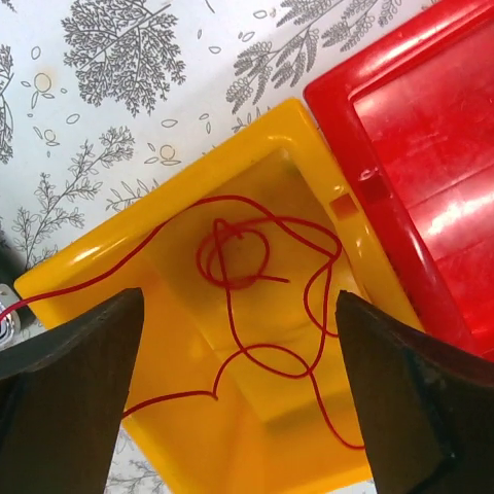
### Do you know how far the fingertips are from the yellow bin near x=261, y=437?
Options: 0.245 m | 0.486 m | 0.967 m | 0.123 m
0.123 m

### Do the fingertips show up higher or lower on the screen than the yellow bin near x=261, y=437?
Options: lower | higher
higher

